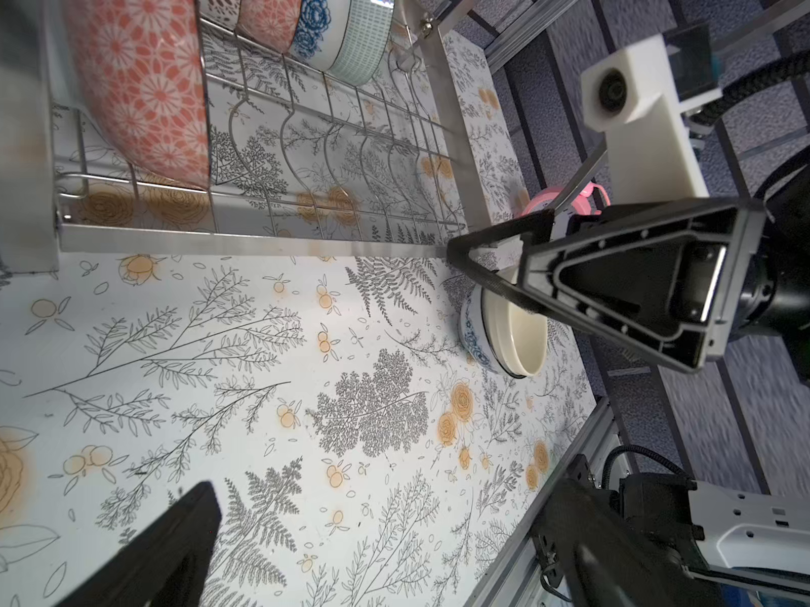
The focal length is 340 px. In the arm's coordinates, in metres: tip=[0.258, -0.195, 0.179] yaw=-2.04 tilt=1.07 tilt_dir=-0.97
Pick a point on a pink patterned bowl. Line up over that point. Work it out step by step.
Pink patterned bowl: pixel (134, 43)
Going straight down, the gripper lands at: (206, 477)
Error right in the picture: about -0.086 m
Error up in the picture: about 0.138 m
Picture right, in the arm's axes = (cos(yaw), sin(yaw)) = (cos(-2.04), sin(-2.04)) = (-0.452, -0.892)
Picture up, in the arm's axes = (-sin(yaw), cos(yaw)) = (0.892, -0.452)
Move = error right * picture right + error up * picture up = -0.086 * (-0.452, -0.892) + 0.138 * (0.892, -0.452) = (0.162, 0.014) m
Target = tip + move = (0.258, -0.195) + (0.162, 0.014) = (0.420, -0.181) m
Distance to move = sqrt(0.162^2 + 0.014^2) = 0.163 m
Already lined up (within 0.02 m)? 0.163 >= 0.02, so no
